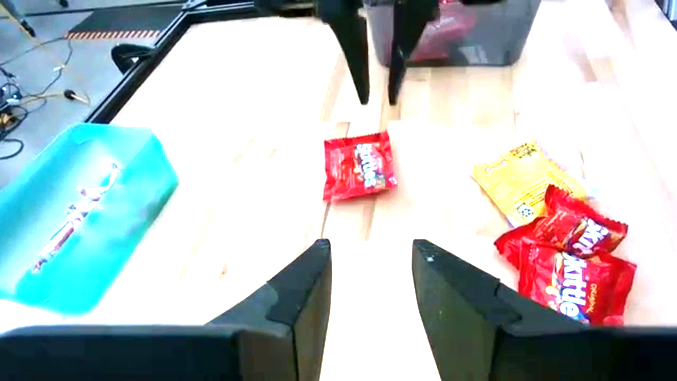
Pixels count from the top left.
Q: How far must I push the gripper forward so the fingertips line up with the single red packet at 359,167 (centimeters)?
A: Approx. 22.8 centimeters.
